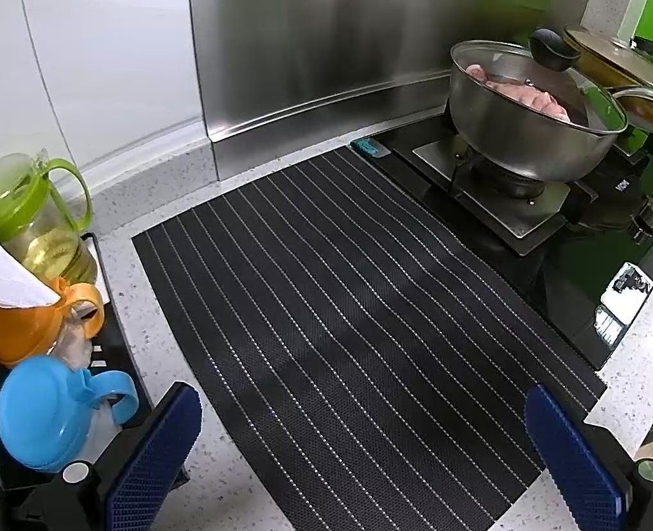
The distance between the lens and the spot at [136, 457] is 7.2cm.
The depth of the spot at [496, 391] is 31.1cm.
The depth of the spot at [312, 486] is 26.4cm.
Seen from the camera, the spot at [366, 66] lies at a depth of 48.8cm.
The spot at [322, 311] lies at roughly 36.1cm from the camera.
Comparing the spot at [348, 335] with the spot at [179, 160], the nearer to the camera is the spot at [348, 335].
